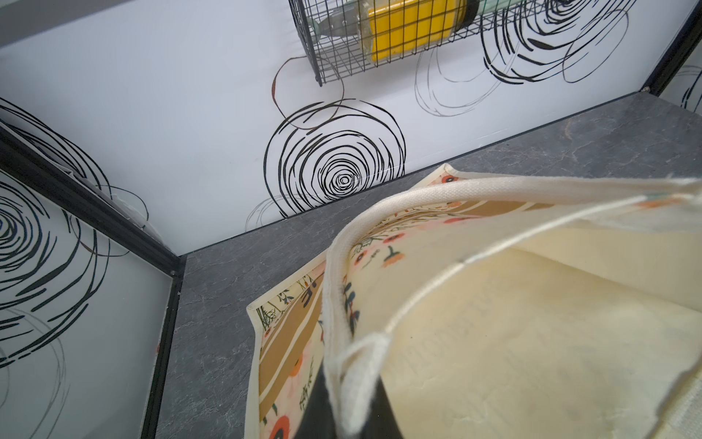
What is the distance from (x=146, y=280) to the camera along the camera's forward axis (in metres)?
0.50

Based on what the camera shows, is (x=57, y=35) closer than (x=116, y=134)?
Yes

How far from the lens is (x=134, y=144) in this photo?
41.1 centimetres

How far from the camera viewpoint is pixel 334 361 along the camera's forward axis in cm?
8.4

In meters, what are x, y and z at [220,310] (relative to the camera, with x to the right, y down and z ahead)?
(-0.234, 0.151, 0.450)

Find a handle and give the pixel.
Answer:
(363, 222)

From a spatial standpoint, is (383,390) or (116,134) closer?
(383,390)

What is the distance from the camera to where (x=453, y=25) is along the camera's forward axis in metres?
0.23

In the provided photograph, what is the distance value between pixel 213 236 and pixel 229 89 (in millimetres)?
314

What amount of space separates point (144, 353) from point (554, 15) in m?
0.93

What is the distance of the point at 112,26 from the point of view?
1.013 feet

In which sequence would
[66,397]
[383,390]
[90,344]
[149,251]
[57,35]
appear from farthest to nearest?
[149,251] → [90,344] → [66,397] → [57,35] → [383,390]

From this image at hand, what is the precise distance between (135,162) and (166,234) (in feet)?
0.54

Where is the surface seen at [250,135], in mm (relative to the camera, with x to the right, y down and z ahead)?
(-178, -147, 447)

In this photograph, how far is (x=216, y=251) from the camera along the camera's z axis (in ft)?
1.76

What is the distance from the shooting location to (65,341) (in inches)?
13.63

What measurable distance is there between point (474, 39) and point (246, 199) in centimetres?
51.9

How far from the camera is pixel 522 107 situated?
1.790 feet
